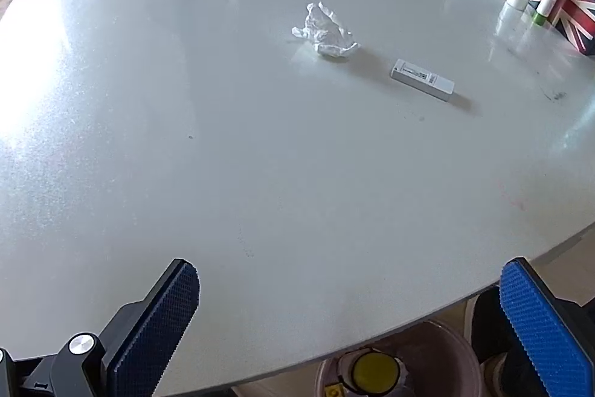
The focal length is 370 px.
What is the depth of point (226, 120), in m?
0.268
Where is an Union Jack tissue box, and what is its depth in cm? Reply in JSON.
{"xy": [582, 1], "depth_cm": 40.7}
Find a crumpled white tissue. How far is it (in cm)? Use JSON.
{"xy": [325, 32], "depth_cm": 30.9}
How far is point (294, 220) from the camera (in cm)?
23.0
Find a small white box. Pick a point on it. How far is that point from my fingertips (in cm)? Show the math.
Where the fingertips would meet: at (349, 259), depth ≈ 13.1 cm
Small white box: at (421, 80), depth ≈ 31.7 cm
Ahead = object depth − fingertip depth = 31.7 − 13.1 = 18.6 cm
Right of the fingertips ≈ 6.3 cm
Down from the fingertips ≈ -10.8 cm
Distance = √(ahead² + right² + down²) = √(18.6² + 6.3² + (-10.8)²) = 22.4 cm
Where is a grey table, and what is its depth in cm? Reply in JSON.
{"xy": [201, 140], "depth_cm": 25.4}
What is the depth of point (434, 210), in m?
0.252
